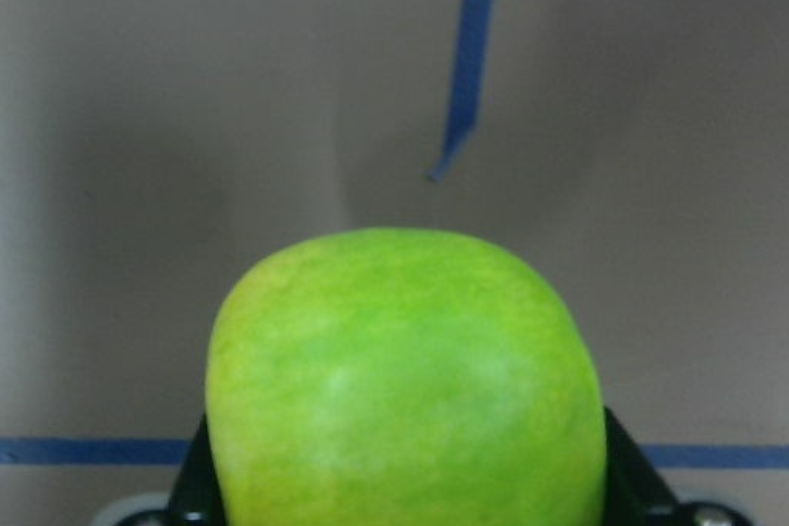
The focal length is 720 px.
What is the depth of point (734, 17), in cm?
23.3
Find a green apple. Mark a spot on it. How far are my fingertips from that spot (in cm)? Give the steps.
Where the fingertips would meet: at (404, 438), depth ~ 16.0 cm
Green apple: at (404, 398), depth ~ 13.9 cm
Forward = object depth - fingertip depth = 13.9 - 16.0 = -2.1 cm
Right of the fingertips ~ -0.2 cm
Down from the fingertips ~ -1.5 cm
Distance = sqrt(forward**2 + right**2 + down**2) = sqrt((-2.1)**2 + (-0.2)**2 + (-1.5)**2) = 2.6 cm
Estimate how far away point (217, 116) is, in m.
0.224
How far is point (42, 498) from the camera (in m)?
0.243
